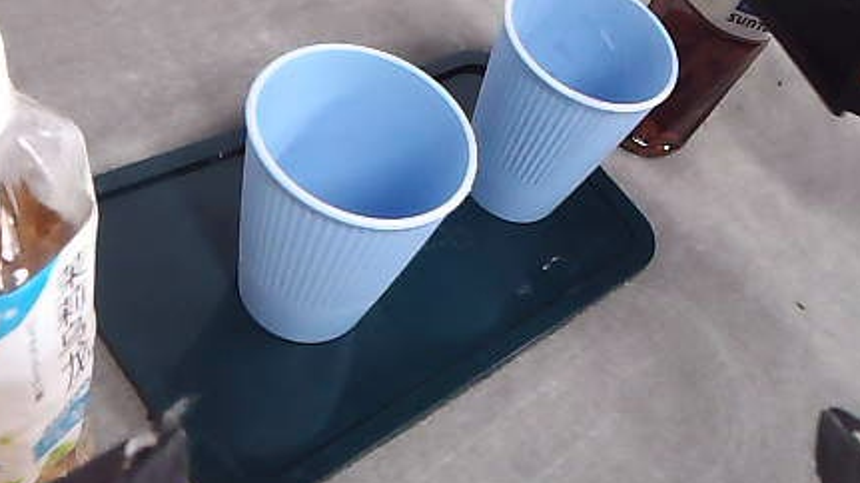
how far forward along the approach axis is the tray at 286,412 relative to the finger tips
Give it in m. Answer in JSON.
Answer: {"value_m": 0.212}
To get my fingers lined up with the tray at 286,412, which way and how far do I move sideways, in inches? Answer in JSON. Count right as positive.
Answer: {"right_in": -3.5}
